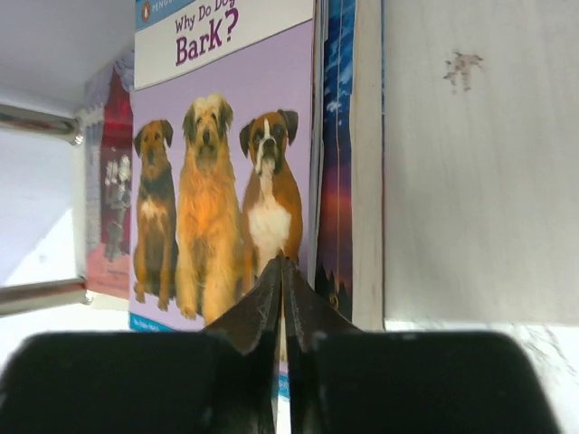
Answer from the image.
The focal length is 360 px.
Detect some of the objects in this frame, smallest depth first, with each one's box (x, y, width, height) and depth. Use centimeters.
purple dog book: [129, 0, 190, 331], 18.5 cm
metal bookend: [0, 278, 88, 39], 28.9 cm
metal bookend: [0, 104, 84, 42], 34.4 cm

